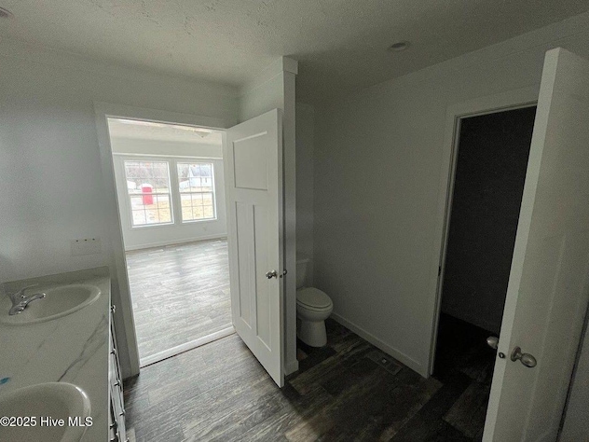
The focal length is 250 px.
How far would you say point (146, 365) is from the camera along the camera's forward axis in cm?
209

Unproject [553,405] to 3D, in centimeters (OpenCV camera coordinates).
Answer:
(127, 90, 120)

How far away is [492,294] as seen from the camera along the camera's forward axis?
2472 mm

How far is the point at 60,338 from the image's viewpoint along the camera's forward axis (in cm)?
106

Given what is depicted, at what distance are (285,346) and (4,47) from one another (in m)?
2.56

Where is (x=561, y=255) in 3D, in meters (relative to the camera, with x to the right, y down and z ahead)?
(1.04, 0.13, 0.95)

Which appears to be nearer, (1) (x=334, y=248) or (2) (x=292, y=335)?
(2) (x=292, y=335)

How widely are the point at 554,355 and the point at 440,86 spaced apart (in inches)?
63.0

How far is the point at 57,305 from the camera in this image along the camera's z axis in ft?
4.84

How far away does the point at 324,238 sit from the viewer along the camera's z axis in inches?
108

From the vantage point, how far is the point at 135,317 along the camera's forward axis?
9.29 ft

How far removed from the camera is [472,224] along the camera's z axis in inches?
100

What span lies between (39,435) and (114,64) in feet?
6.34

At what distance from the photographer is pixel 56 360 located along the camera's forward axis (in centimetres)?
93

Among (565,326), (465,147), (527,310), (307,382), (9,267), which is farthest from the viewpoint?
(465,147)

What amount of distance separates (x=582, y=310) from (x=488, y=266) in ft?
4.78

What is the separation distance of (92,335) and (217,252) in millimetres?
4340

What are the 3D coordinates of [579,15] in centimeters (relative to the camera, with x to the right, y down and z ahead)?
(131, -95, 112)

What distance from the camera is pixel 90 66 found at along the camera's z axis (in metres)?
1.57

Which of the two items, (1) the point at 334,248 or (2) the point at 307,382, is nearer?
(2) the point at 307,382

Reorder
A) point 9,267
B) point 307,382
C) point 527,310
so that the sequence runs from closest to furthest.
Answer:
point 527,310, point 9,267, point 307,382

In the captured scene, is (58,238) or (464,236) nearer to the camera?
(58,238)

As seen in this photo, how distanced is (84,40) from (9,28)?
0.98 feet
